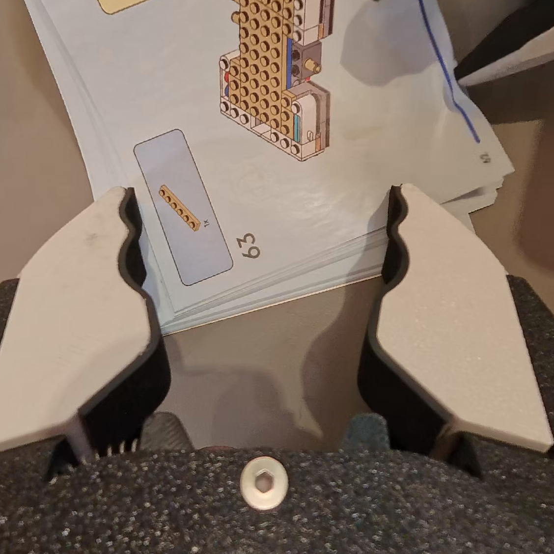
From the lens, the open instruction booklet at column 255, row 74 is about 0.13 m away.
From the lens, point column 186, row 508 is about 0.05 m away.
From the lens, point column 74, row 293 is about 0.08 m away.
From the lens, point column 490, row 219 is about 0.14 m away.
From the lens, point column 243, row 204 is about 0.14 m away.
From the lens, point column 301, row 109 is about 0.13 m away.
